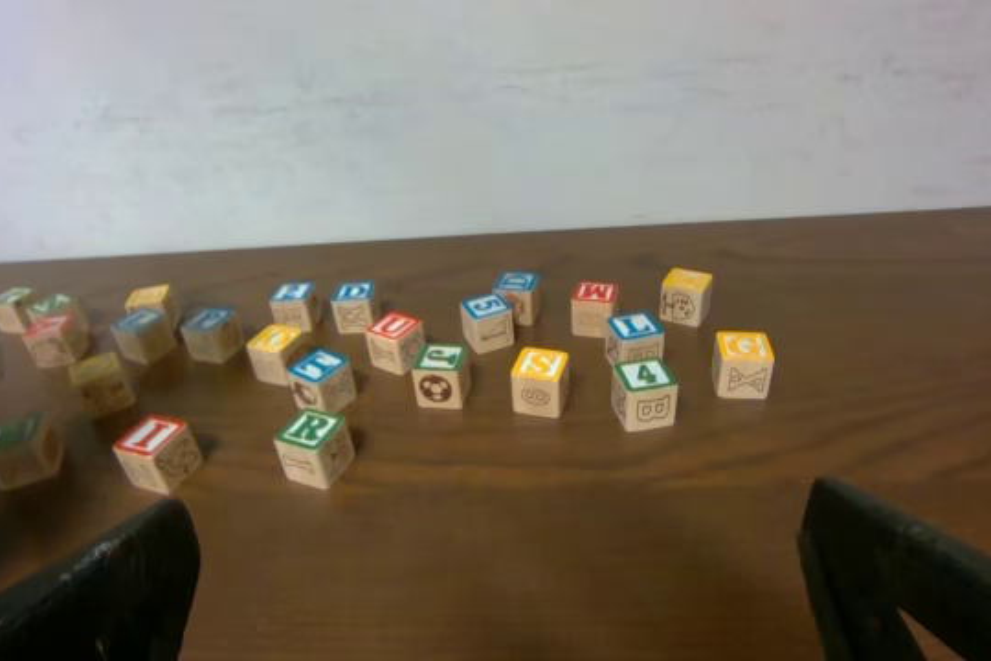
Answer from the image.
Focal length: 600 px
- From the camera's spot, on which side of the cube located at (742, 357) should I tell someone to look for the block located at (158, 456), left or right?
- left
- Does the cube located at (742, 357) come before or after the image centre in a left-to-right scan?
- after
